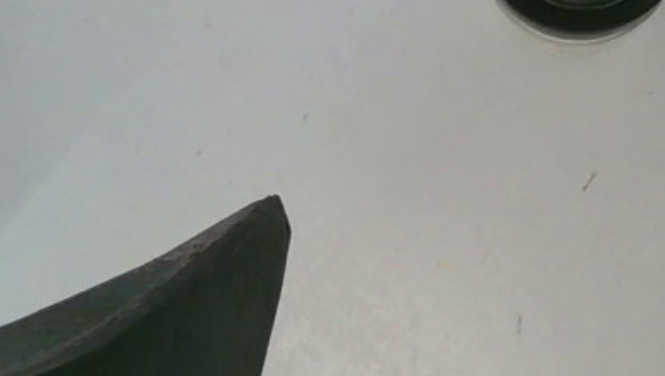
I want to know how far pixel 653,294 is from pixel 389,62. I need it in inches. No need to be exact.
~6 inches
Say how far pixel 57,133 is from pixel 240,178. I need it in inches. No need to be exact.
~3 inches
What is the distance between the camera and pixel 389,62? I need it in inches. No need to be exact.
~13 inches
